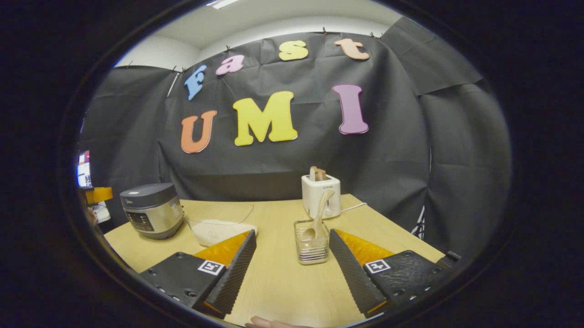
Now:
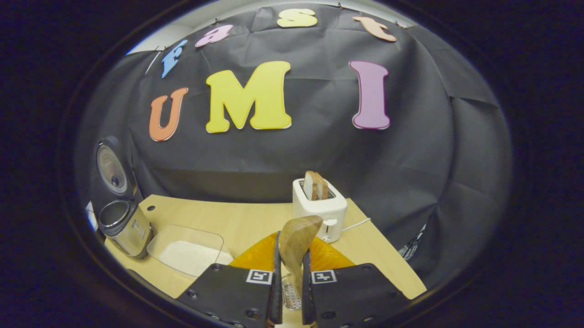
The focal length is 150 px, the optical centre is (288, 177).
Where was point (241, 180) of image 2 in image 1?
[262, 180]
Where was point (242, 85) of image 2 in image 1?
[261, 110]
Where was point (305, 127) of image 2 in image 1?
[307, 137]
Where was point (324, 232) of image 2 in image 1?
[326, 204]
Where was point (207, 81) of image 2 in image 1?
[233, 106]
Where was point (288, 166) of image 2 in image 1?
[297, 166]
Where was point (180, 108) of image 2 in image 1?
[211, 127]
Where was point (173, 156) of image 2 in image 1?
[204, 163]
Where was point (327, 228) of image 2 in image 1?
[328, 202]
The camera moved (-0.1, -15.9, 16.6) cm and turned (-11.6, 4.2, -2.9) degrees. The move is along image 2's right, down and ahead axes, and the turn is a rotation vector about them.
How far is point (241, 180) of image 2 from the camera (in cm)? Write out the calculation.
Match in image 1: (262, 180)
Lens distortion: small
Without the rotation = (262, 180) rotated by (11.6, -4.2, 2.9) degrees = (251, 147)
Shift in y = 147 − 180 = -33 px
Pixels from centre = 147 − 177 = -30 px
Depth = (focal length × move down − pixels from centre × move ahead) / shift = (150 × (-15.9) − (-30) × 16.6) / (-33) = (-2385 − (-498)) / (-33) = -1887 / (-33) = 57.2 cm
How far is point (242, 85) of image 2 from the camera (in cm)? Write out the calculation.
Match in image 1: (261, 110)
Lens distortion: too large to triangulate
Depth ≈ 43.9 cm
